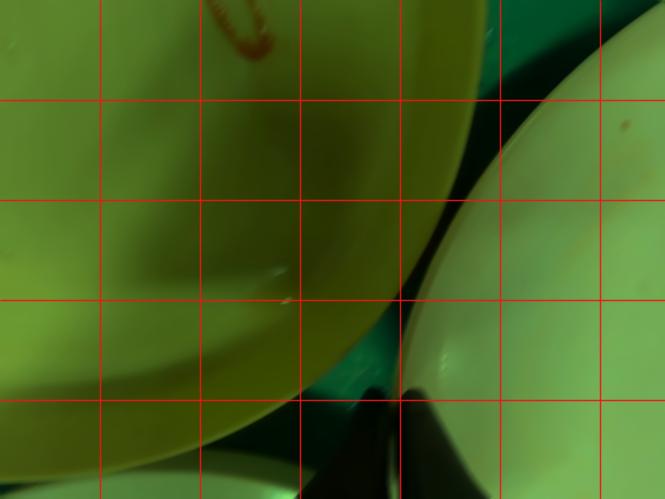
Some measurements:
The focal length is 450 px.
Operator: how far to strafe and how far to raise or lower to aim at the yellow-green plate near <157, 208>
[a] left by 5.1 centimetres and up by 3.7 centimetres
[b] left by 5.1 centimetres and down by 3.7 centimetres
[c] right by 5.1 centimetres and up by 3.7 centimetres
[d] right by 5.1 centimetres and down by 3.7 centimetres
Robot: a
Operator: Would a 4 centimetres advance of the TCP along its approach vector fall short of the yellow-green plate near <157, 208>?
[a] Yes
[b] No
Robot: b
